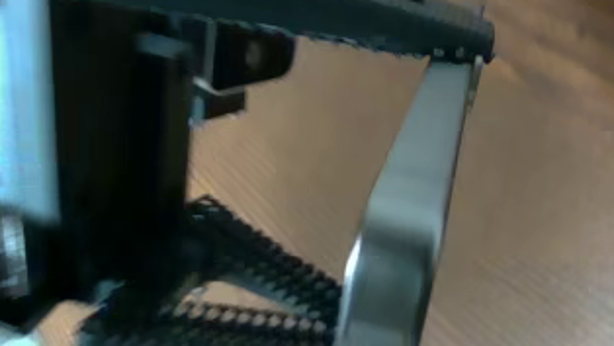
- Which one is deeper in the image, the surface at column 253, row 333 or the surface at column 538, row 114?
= surface at column 538, row 114
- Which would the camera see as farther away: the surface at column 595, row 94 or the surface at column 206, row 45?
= surface at column 595, row 94
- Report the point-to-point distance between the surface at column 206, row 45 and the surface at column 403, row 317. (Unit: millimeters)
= 140
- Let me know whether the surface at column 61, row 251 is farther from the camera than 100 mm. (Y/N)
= Y
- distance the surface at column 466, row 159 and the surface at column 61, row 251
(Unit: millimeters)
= 248
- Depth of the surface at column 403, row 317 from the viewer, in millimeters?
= 79
